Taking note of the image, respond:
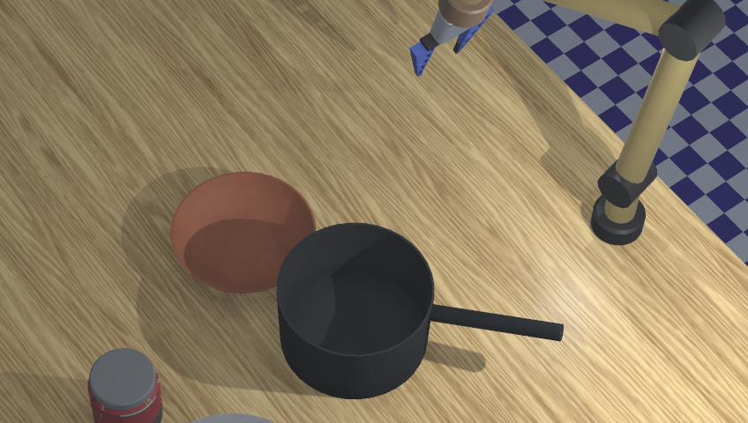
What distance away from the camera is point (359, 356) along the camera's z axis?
2.371m

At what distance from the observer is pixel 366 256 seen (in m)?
2.539

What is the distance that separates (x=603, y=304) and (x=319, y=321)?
1.244 feet

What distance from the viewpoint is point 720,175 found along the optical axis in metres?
3.539

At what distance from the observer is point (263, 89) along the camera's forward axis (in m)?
2.747

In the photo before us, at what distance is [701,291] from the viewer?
2.575 meters

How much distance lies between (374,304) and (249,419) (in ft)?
0.794

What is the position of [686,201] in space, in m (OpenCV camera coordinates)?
(0.570, -0.019, 3.505)

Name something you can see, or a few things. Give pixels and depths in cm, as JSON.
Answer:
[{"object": "bowl", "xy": [239, 230], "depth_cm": 260.5}, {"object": "pot", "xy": [368, 311], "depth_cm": 253.8}]

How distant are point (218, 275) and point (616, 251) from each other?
539 millimetres

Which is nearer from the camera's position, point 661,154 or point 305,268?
point 305,268

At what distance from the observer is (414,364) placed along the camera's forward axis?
2.468m

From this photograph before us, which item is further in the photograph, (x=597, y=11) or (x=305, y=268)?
(x=305, y=268)

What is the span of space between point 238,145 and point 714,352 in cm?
71.4

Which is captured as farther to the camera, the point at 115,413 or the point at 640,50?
the point at 640,50

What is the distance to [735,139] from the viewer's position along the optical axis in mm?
3587

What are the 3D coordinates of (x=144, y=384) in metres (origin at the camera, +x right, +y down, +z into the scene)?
(-0.282, 0.213, 2.357)

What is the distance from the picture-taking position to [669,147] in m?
3.573
